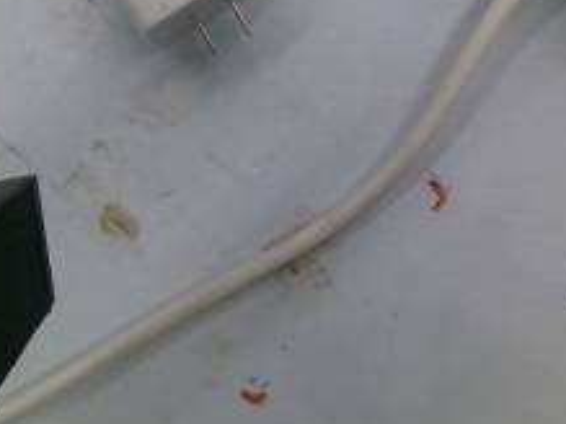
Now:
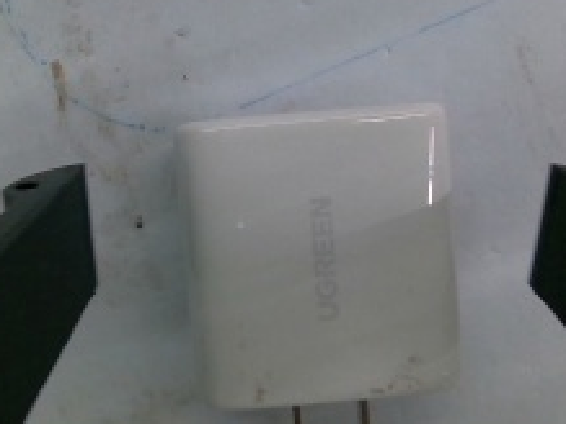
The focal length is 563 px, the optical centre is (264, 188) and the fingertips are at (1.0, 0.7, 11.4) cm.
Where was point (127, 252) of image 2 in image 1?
[91, 17]
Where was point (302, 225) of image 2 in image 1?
out of view
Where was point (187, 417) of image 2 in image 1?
[165, 93]
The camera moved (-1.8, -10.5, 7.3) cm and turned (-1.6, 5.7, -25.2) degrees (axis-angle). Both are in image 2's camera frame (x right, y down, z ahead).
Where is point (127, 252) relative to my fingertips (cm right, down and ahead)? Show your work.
Match in image 1: (91, 17)
Lens distortion: small
With the camera's turn undone = (91, 17) rotated by (1.6, -5.7, 25.2) degrees = (125, -77)
Parallax in y = -77 − 252 = -329 px
Pixels from centre = -77 − 188 = -265 px
Depth = (focal length × move down − pixels from centre × move ahead) ÷ parallax = (563 × (-10.5) − (-265) × 7.3) ÷ (-329) = (-5911.5 − (-1934.5)) ÷ (-329) = -3977 ÷ (-329) = 12.1 cm
Right of the camera = (x − centre x) × depth ÷ focal length = (127 − 264) × 12.1 ÷ 563 = -2.9 cm
Down from the camera = (y − centre y) × depth ÷ focal length = (252 − 188) × 12.1 ÷ 563 = 1.4 cm
Offset = (right, down, depth) − fingertips = (-2.9, 1.4, 12.1) − (1.0, 0.7, 11.4) = (-3.9, 0.7, 0.7) cm
Is that point where the fingertips would close? maybe
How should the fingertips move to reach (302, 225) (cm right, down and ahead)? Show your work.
Match in image 1: out of view, so can't triangulate
Depth by eye ≈ 9.1 cm
Right of the camera = (x − centre x) × depth ÷ focal length = (302 − 264) × 9.1 ÷ 563 = 0.6 cm
Down from the camera = (y − centre y) × depth ÷ focal length = (225 − 188) × 9.1 ÷ 563 = 0.6 cm
Offset = (right, down, depth) − fingertips = (0.6, 0.6, 9.1) − (1.0, 0.7, 11.4) = (-0.4, -0.1, -2.3) cm
Is that point where the fingertips would close? yes
